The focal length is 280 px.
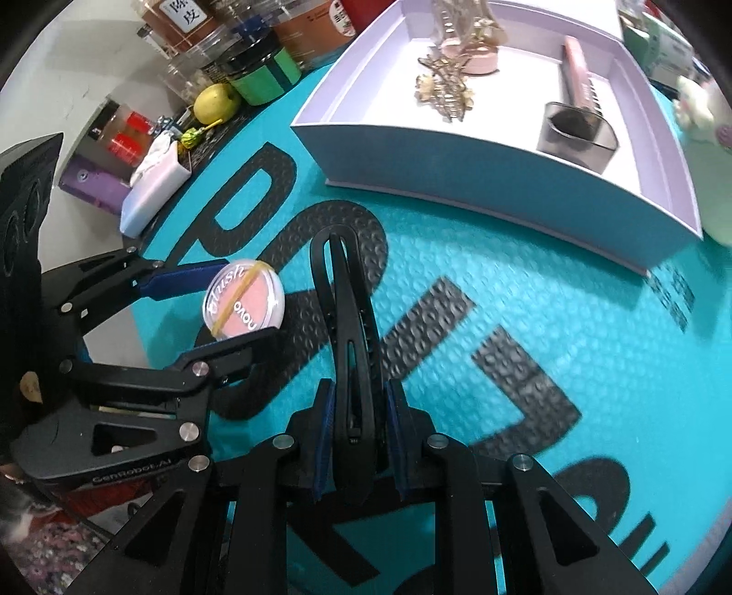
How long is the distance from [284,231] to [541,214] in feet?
0.52

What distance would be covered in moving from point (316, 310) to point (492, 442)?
12.2cm

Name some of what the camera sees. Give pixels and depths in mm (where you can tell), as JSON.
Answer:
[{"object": "open white box", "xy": [481, 179], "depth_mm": 116}, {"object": "compact", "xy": [245, 300], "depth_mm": 141}, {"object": "dark cap", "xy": [579, 119]}, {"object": "black hair clip", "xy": [348, 321], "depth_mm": 115}, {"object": "teal mat", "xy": [526, 298], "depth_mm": 127}, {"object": "gold hair clip", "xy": [446, 99], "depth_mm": 148}]

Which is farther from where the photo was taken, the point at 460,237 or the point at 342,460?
the point at 460,237

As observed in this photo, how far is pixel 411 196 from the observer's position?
0.509ft

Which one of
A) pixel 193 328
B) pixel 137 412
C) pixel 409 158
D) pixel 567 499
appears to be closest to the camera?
pixel 567 499

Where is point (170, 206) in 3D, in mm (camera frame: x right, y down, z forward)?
(-215, -120, 251)

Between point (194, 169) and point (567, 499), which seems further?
point (194, 169)

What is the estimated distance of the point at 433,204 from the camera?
15.2 centimetres

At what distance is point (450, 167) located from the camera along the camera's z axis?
0.386 feet

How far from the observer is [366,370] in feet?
0.37

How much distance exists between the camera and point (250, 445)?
15.9cm

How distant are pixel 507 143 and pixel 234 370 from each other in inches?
5.83

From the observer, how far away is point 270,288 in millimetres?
139

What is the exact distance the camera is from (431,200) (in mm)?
151

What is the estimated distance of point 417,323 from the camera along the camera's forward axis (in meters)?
0.14

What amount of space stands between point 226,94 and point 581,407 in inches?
16.05

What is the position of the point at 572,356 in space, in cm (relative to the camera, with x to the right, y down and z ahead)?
(10.9, 2.3, 11.4)
